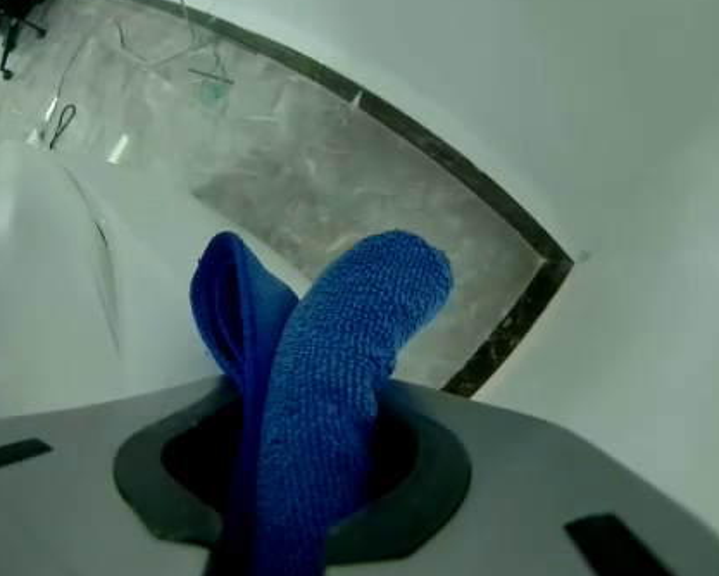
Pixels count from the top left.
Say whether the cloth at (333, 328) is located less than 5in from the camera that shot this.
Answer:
yes
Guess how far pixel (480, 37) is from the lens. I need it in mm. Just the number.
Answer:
213
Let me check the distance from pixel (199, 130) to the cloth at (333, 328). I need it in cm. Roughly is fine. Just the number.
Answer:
69
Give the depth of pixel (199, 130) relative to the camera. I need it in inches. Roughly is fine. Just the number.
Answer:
19
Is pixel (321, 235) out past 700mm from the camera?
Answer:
no
